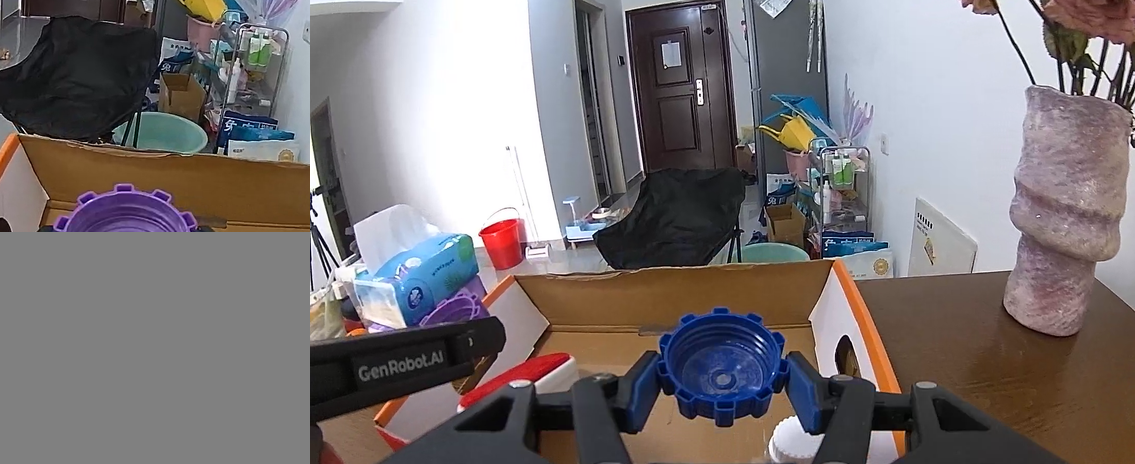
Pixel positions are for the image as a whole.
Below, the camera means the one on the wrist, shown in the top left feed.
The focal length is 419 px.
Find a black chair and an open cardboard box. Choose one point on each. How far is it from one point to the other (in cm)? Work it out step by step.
Black chair: at (74, 80), depth ≈ 157.4 cm
Open cardboard box: at (203, 177), depth ≈ 34.8 cm
Offset across the image ≈ 35.9 cm
Depth offset = 157.4 - 34.8 = 122.6 cm
Total distance = √(offset across the image² + depth offset²) = √(35.9² + 122.6²) = 127.7 cm
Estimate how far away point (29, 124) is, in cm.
135.1
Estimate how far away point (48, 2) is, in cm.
442.3
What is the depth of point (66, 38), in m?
1.579
